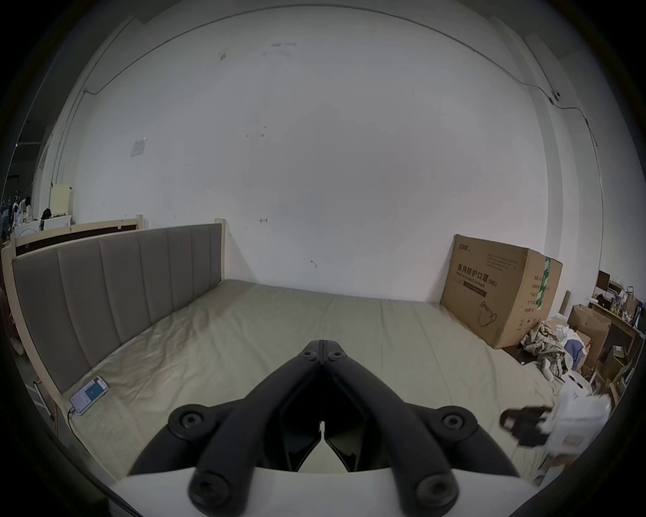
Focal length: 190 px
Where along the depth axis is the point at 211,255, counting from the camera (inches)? Approximately 38in.
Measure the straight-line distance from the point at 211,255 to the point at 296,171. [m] Around 0.70m, point to point.
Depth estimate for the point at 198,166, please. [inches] It's 41in away.
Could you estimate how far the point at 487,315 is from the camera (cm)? Depth: 72cm.
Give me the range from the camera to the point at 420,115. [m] Roughly 0.94m from the viewpoint.
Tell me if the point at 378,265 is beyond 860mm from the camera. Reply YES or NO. YES
